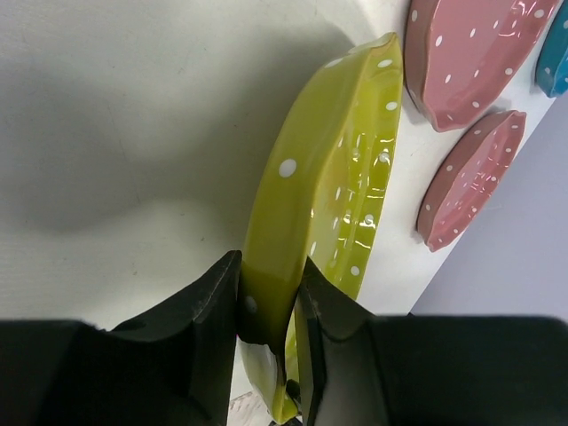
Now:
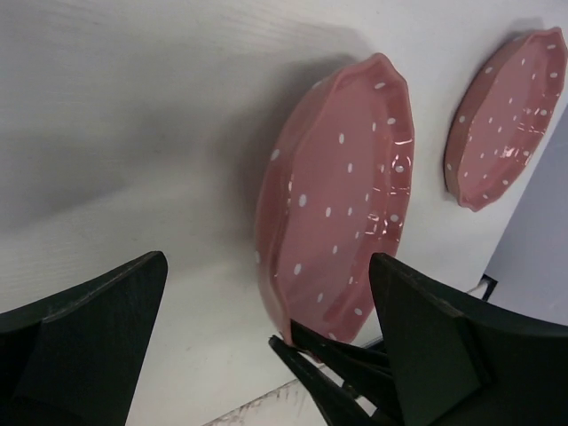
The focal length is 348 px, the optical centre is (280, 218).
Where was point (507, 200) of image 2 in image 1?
[445, 247]
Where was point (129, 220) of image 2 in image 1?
[183, 192]
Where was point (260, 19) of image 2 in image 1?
[359, 26]
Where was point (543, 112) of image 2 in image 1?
[493, 178]
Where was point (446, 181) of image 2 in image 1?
[418, 220]
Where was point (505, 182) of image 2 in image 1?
[455, 231]
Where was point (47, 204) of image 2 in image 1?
[115, 152]
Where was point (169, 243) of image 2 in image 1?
[207, 227]
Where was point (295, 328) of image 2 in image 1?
moved
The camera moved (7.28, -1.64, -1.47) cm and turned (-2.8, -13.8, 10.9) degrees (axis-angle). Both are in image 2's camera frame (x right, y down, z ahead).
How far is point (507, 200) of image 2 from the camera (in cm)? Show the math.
Same point in image 1: (445, 247)
Lens distortion: small
Corrected for the turn = (445, 247) rotated by (2.8, 13.8, -10.9) degrees = (564, 188)
Parallax in x = 564 − 507 = 57 px
Pixels from centre = 564 − 280 = 284 px
Depth = (focal length × move right − pixels from centre × move ahead) ÷ parallax = (348 × 7.28 − 284 × (-1.47)) ÷ 57 = (2533.44 − (-417.48)) ÷ 57 = 2950.92 ÷ 57 = 51.8 cm
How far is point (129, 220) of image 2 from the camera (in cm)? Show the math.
Same point in image 1: (183, 192)
Lens distortion: small
Corrected for the turn = (183, 192) rotated by (2.8, 13.8, -10.9) degrees = (264, 187)
Parallax in x = 264 − 129 = 135 px
Pixels from centre = 264 − 280 = -16 px
Depth = (focal length × move right − pixels from centre × move ahead) ÷ parallax = (348 × 7.28 − (-16) × (-1.47)) ÷ 135 = (2533.44 − 23.52) ÷ 135 = 2509.92 ÷ 135 = 18.6 cm
